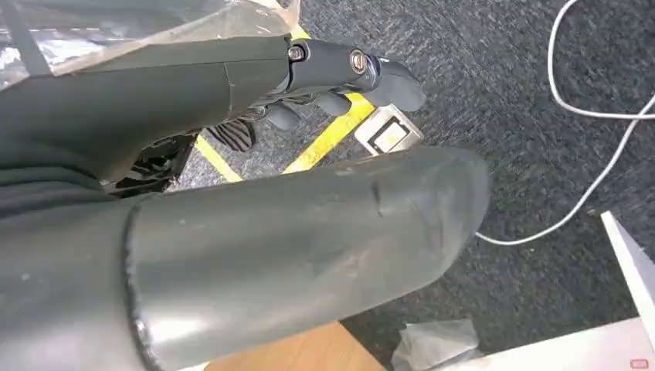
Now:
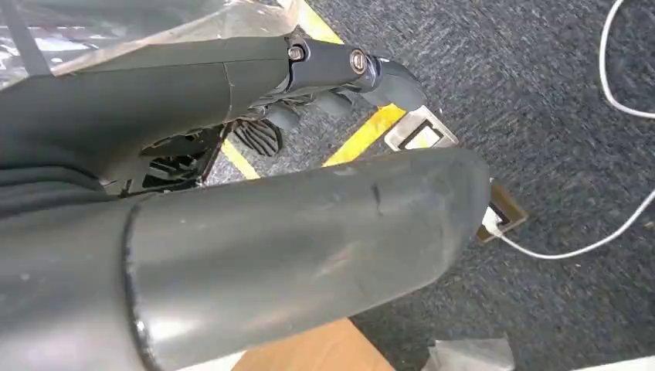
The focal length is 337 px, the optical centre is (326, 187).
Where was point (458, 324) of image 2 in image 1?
[427, 307]
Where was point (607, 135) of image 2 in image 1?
[555, 131]
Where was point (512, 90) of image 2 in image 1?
[472, 88]
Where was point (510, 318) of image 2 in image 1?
[473, 300]
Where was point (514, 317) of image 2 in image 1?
[477, 299]
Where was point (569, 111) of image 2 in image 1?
[522, 109]
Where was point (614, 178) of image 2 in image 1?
[562, 170]
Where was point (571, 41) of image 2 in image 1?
[524, 45]
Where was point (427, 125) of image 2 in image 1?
[394, 121]
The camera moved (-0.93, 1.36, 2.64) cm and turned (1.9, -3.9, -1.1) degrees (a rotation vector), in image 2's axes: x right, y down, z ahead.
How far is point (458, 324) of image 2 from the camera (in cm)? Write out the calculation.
Same point in image 1: (427, 307)
Lens distortion: small
Corrected for the turn = (427, 307) rotated by (-1.9, 3.9, 1.1) degrees = (451, 325)
Parallax in x = 451 - 458 = -7 px, too small to triangulate
Depth by eye: about 93.4 cm
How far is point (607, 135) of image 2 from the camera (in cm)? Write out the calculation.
Same point in image 1: (555, 131)
Lens distortion: small
Corrected for the turn = (555, 131) rotated by (-1.9, 3.9, 1.1) degrees = (590, 145)
Parallax in x = 590 - 607 = -17 px
Pixels from centre = 590 - 326 = 264 px
Depth = (focal length * move right - pixels from centre * move ahead) / parallax = (337 * (-0.93) - 264 * 2.64) / (-17) = (-313.41 - 696.96) / (-17) = -1010.37 / (-17) = 59.4 cm
